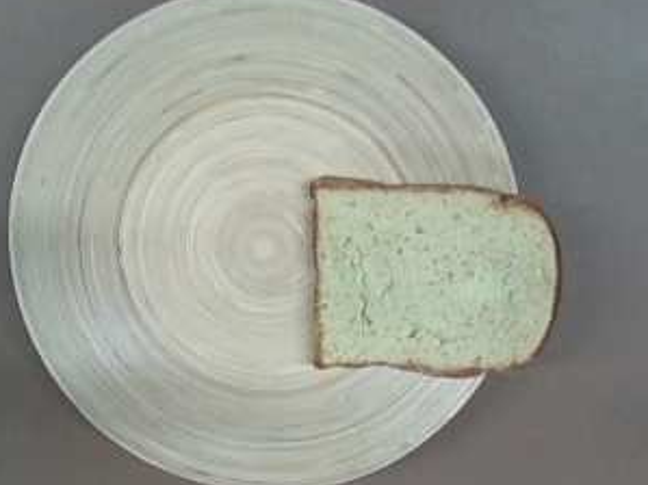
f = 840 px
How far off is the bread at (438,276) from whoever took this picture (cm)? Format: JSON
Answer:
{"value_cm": 48.1}
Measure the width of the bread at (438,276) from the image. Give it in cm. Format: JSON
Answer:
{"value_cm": 14.0}
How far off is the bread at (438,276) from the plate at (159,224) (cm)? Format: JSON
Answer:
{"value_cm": 17.4}
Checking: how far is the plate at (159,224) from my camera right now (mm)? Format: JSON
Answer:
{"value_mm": 519}
